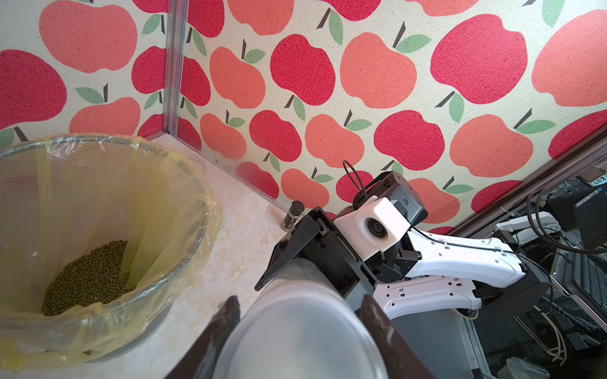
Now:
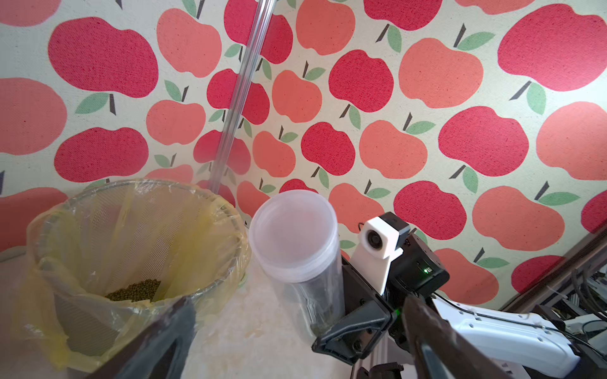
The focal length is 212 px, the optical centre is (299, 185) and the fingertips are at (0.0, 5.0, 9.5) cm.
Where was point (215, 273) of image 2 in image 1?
[182, 245]
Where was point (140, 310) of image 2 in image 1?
[89, 320]
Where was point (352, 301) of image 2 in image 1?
[335, 278]
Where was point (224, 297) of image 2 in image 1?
[197, 269]
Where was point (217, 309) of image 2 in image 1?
[191, 280]
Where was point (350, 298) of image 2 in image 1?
[332, 275]
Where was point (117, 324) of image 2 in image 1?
[61, 344]
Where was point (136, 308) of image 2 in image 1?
[83, 319]
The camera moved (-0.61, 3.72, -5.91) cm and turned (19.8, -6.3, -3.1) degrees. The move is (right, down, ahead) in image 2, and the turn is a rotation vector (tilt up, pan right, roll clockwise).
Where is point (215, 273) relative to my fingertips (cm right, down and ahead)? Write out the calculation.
Same point in image 1: (182, 245)
Lens distortion: small
Corrected for the turn = (182, 245) rotated by (-19.8, 6.3, 3.1) degrees = (189, 323)
Shift in y = 323 - 273 = 50 px
Pixels from centre = 323 - 185 = 138 px
Depth = (focal length × move down - pixels from centre × move ahead) / shift = (212 × 3.72 - 138 × (-5.91)) / 50 = (788.64 - (-815.58)) / 50 = 1604.22 / 50 = 32.1 cm
Right of the camera ≈ -12.7 cm
Down from the camera ≈ 12.3 cm
Offset = (right, down, depth) - fingertips = (-12.7, 12.3, 32.1) - (0.0, 5.0, 9.5) = (-12.7, 7.3, 22.6) cm
Between the fingers? no
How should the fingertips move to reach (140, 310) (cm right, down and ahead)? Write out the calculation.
Same point in image 1: (89, 320)
Lens distortion: small
Corrected for the turn = (89, 320) rotated by (-19.8, 6.3, 3.1) degrees = (63, 414)
Shift in y = 414 - 310 = 104 px
Pixels from centre = 414 - 185 = 229 px
Depth = (focal length × move down - pixels from centre × move ahead) / shift = (212 × 3.72 - 229 × (-5.91)) / 104 = (788.64 - (-1353.39)) / 104 = 2142.03 / 104 = 20.6 cm
Right of the camera ≈ -15.5 cm
Down from the camera ≈ 11.4 cm
Offset = (right, down, depth) - fingertips = (-15.5, 11.4, 20.6) - (0.0, 5.0, 9.5) = (-15.5, 6.4, 11.1) cm
Between the fingers? no
